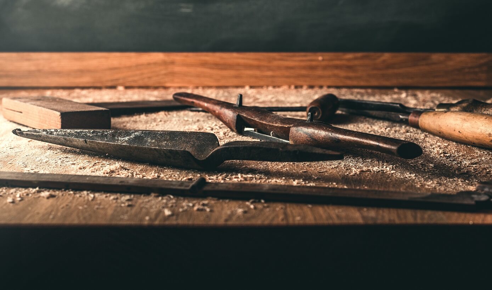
Question: real length of the rusty metal tool at pixel (x=177, y=146)?
Answer: It measures roughly 24.4 centimetres.

